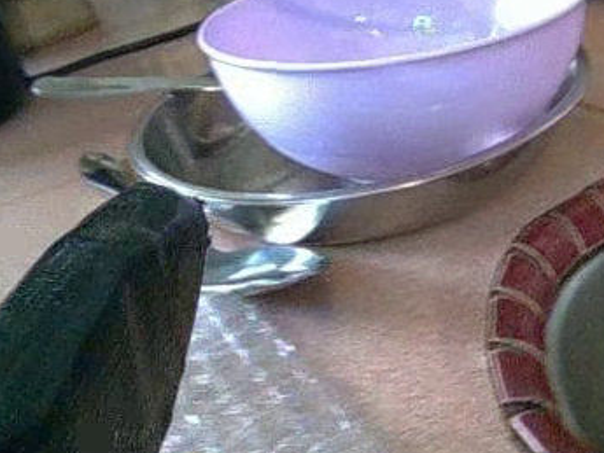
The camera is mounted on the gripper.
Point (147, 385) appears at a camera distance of 83 millimetres.
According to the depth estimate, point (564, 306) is 210 millimetres from the camera.
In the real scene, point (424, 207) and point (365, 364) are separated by 55 millimetres, point to point.
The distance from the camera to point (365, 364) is 191 millimetres.
